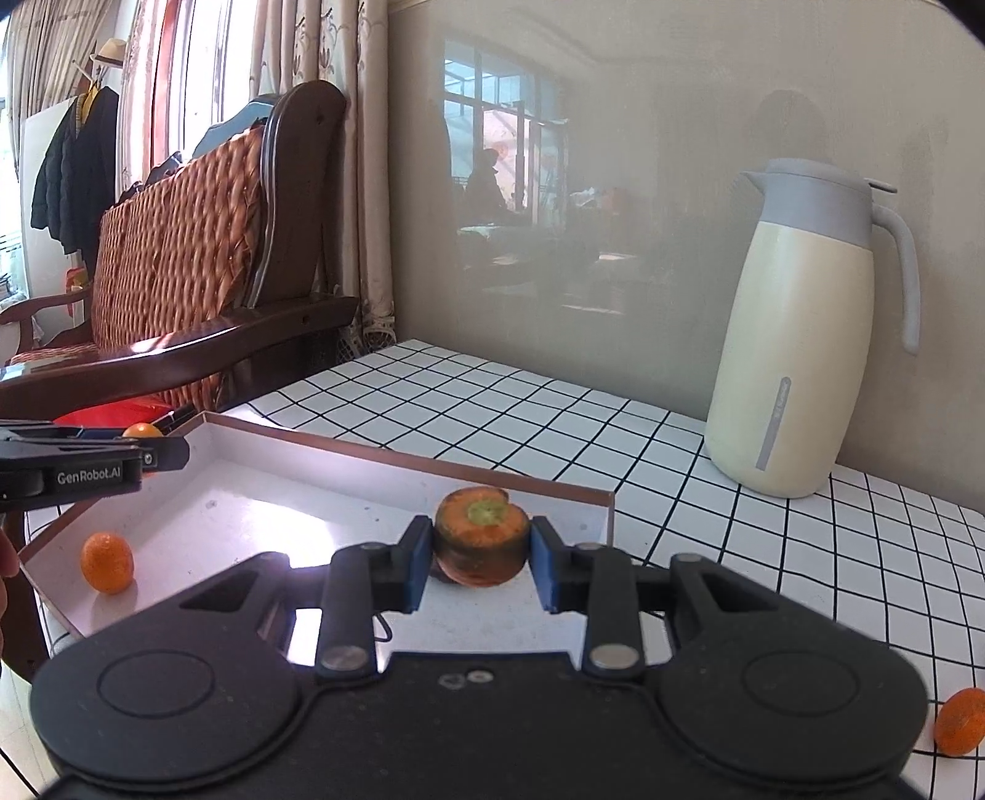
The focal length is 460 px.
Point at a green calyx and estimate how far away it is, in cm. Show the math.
Pixel: (487, 512)
Endpoints: (467, 512), (505, 512)
Apparent span = 505 - 467 = 38 px
Actual span ≈ 1.1 cm
Depth = focal length * actual span / apparent span = 460 * 1.1 / 38 = 13.3 cm
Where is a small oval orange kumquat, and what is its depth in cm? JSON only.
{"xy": [108, 562], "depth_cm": 20.1}
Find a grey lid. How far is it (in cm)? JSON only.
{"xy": [818, 190], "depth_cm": 23.3}
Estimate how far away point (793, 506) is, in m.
0.313
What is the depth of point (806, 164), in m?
0.232
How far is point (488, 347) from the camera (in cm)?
62.2
